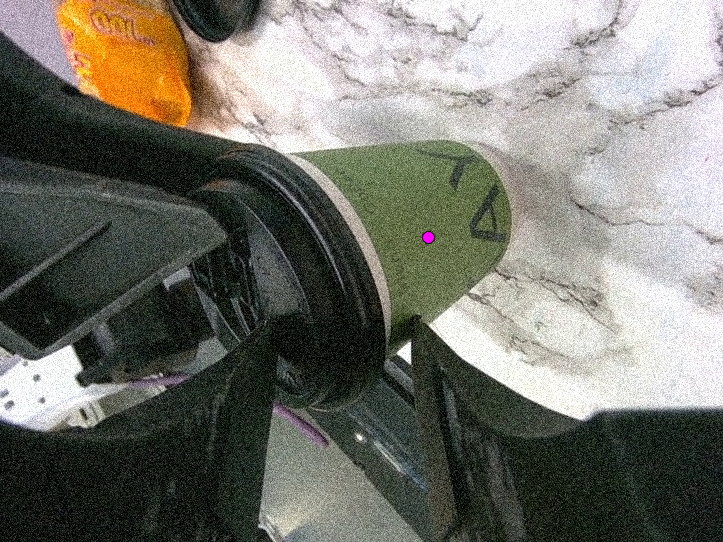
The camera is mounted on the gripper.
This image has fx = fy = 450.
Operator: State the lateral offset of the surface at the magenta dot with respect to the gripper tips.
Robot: About 3 cm to the right.
